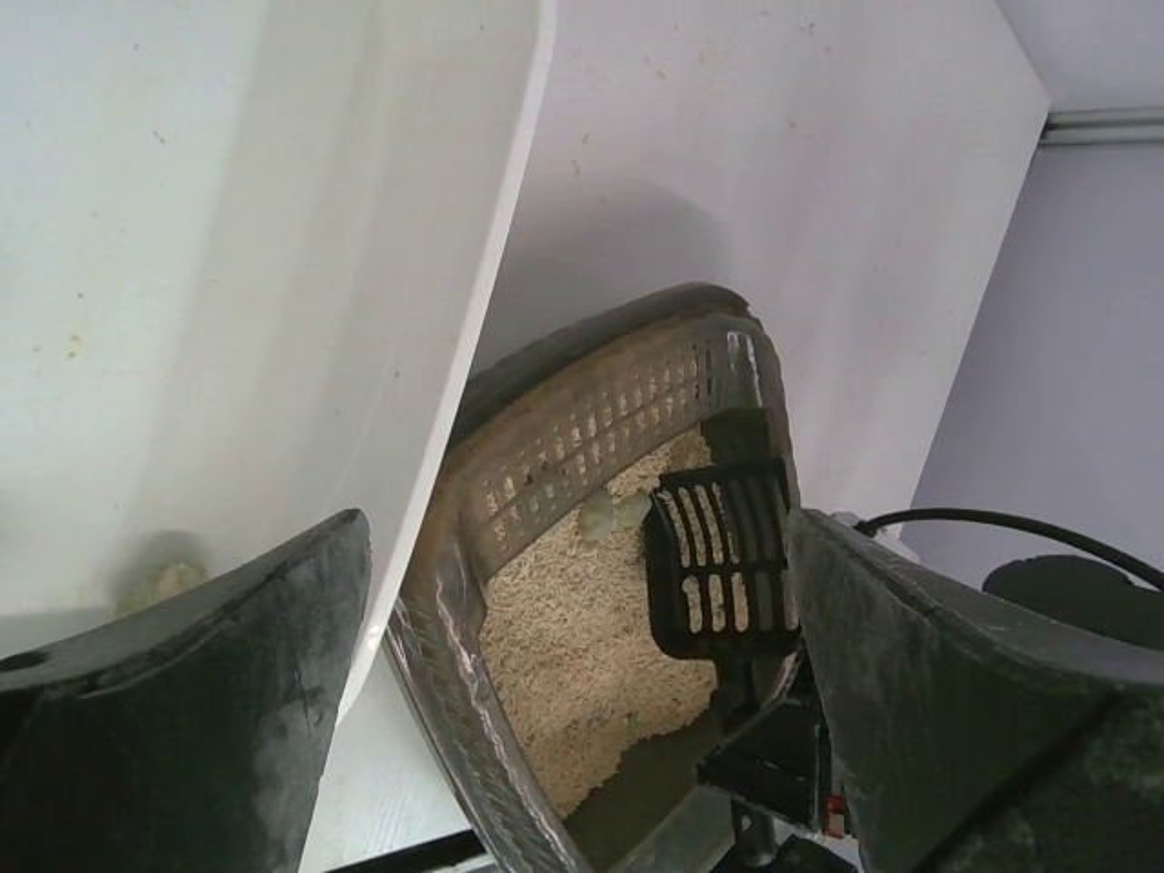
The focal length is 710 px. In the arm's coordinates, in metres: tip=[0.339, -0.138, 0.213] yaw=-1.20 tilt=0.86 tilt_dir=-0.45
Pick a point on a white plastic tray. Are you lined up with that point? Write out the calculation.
White plastic tray: at (260, 191)
Spot straight below the gripper: (270, 366)
Error right in the image ≈ 0.006 m
Error up in the image ≈ 0.067 m
Image right, in the arm's axes = (cos(yaw), sin(yaw)) = (cos(-1.20), sin(-1.20)) = (0.362, -0.932)
Image up, in the arm's axes = (-sin(yaw), cos(yaw)) = (0.932, 0.362)
Move = error right · image right + error up · image up = 0.006 · (0.362, -0.932) + 0.067 · (0.932, 0.362) = (0.065, 0.019) m
New position = tip + move = (0.339, -0.138) + (0.065, 0.019) = (0.404, -0.119) m
Distance to move = √(0.065² + 0.019²) = 0.068 m
Lined up (within 0.02 m)? 0.068 ≥ 0.02, so no
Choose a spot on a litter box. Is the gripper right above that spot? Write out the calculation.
Litter box: at (677, 362)
Spot straight below the gripper: (270, 366)
Error right in the image ≈ 0.171 m
Error up in the image ≈ -0.014 m
Image right, in the arm's axes = (cos(yaw), sin(yaw)) = (cos(-1.20), sin(-1.20)) = (0.362, -0.932)
Image up, in the arm's axes = (-sin(yaw), cos(yaw)) = (0.932, 0.362)
Move = error right · image right + error up · image up = 0.171 · (0.362, -0.932) + (-0.014) · (0.932, 0.362) = (0.049, -0.164) m
New position = tip + move = (0.339, -0.138) + (0.049, -0.164) = (0.388, -0.302) m
Distance to move = √(0.049² + (-0.164)²) = 0.171 m
Lined up (within 0.02 m)? 0.171 ≥ 0.02, so no
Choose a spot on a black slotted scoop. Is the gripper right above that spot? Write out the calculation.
Black slotted scoop: at (717, 562)
Spot straight below the gripper: (270, 366)
Error right in the image ≈ 0.222 m
Error up in the image ≈ -0.147 m
Image right, in the arm's axes = (cos(yaw), sin(yaw)) = (cos(-1.20), sin(-1.20)) = (0.362, -0.932)
Image up, in the arm's axes = (-sin(yaw), cos(yaw)) = (0.932, 0.362)
Move = error right · image right + error up · image up = 0.222 · (0.362, -0.932) + (-0.147) · (0.932, 0.362) = (-0.057, -0.260) m
New position = tip + move = (0.339, -0.138) + (-0.057, -0.260) = (0.282, -0.398) m
Distance to move = √((-0.057)² + (-0.260)²) = 0.266 m
Lined up (within 0.02 m)? 0.266 ≥ 0.02, so no
